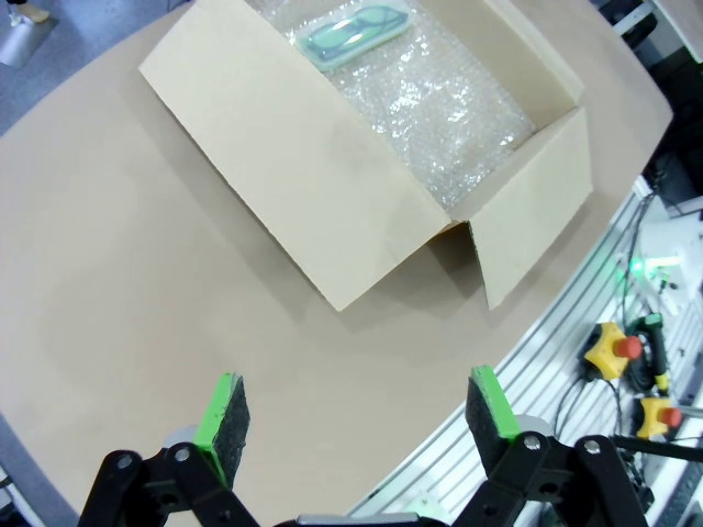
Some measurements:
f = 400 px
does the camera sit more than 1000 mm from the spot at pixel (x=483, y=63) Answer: No
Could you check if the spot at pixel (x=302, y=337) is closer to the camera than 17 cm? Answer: No
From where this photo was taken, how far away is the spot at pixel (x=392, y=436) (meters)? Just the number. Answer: 0.391
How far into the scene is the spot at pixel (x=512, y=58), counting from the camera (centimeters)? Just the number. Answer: 42.5
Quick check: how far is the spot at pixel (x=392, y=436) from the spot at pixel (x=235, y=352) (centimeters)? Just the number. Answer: 18.3
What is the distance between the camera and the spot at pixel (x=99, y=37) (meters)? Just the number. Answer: 1.229
